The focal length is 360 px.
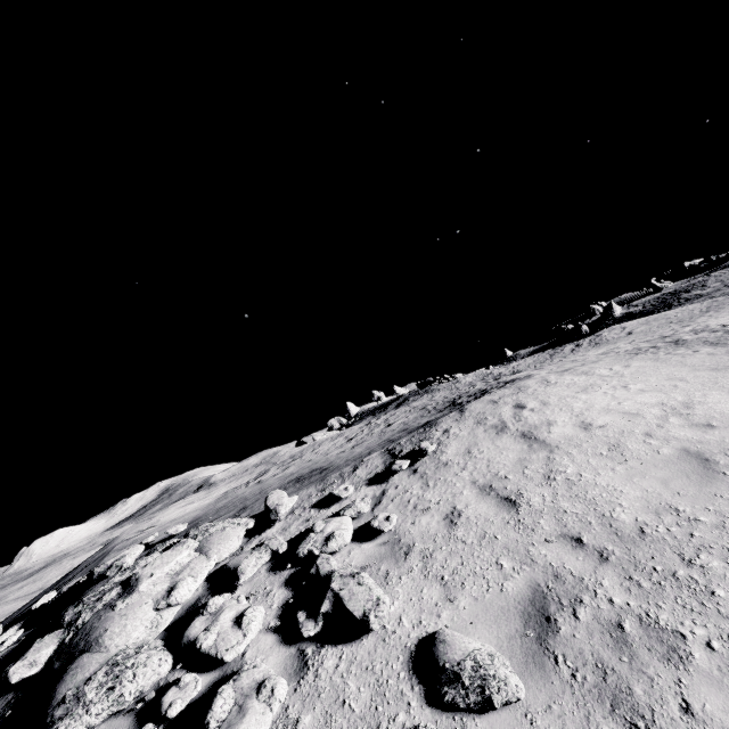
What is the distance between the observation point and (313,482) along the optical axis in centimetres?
1116

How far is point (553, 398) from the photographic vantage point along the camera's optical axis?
36.1ft

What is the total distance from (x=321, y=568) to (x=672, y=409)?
319 inches

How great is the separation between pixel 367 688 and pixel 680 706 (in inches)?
117

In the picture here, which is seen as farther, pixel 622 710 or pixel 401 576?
pixel 401 576

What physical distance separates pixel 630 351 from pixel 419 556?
16946 mm

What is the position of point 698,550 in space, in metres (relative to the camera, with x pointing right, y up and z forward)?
(4.04, -2.25, 4.41)

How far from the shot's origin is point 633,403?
29.3ft

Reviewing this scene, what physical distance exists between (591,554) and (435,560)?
7.18 ft

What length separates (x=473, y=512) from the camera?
6.66 m

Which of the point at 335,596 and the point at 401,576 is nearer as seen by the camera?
the point at 335,596

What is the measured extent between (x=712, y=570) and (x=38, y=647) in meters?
10.7

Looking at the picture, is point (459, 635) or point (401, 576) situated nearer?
point (459, 635)

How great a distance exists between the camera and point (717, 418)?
7.06 meters

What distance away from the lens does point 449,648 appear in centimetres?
415

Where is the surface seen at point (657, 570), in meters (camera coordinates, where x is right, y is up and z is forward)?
(3.51, -2.46, 4.36)

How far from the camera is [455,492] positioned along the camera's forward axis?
7488mm

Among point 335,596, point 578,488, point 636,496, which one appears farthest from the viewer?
point 578,488

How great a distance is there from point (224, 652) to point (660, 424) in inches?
348

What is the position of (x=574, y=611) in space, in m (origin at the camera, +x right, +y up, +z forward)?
(2.44, -2.86, 4.23)

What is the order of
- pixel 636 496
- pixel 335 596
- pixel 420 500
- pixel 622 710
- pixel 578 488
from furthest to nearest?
1. pixel 420 500
2. pixel 578 488
3. pixel 636 496
4. pixel 335 596
5. pixel 622 710

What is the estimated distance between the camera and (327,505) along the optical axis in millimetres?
8820

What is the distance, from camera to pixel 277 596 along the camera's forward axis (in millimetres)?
6219
